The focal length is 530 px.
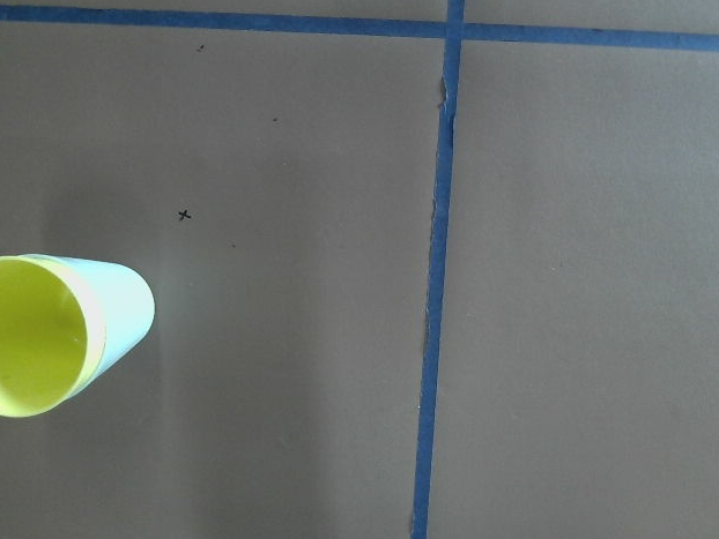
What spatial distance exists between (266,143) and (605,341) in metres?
0.252

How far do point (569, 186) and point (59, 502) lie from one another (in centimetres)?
39.9

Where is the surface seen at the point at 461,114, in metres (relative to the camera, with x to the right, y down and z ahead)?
(0.064, -0.098, 0.336)

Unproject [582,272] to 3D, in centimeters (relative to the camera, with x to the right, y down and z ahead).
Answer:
(14.2, 0.2, 34.3)

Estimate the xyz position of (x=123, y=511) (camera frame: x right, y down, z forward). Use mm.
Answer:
(-160, 165, 363)

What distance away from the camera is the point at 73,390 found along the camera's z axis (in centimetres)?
25.6

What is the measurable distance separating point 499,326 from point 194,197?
214 millimetres

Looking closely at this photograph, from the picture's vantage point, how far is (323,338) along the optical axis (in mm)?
350

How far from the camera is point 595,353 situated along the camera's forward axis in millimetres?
347

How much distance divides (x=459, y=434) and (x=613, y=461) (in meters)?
0.102

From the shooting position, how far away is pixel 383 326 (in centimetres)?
34.8

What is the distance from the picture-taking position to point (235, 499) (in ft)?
1.182

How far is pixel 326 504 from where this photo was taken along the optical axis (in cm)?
35.9

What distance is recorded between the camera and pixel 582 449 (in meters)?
0.352

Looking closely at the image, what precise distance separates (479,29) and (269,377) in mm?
260

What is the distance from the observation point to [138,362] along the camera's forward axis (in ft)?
1.162

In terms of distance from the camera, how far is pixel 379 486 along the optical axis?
35.7cm

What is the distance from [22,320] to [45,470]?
0.121 metres
